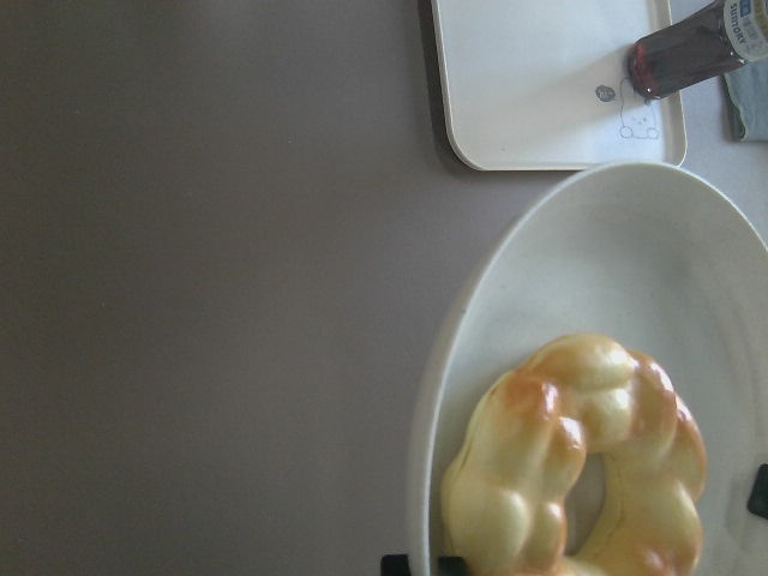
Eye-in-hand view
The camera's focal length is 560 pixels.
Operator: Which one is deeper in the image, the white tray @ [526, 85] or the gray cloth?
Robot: the gray cloth
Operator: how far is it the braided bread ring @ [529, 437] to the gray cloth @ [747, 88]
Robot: 70.8 cm
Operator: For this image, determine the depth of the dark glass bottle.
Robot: 48.8 cm
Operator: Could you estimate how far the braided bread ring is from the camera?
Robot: 15.9 cm
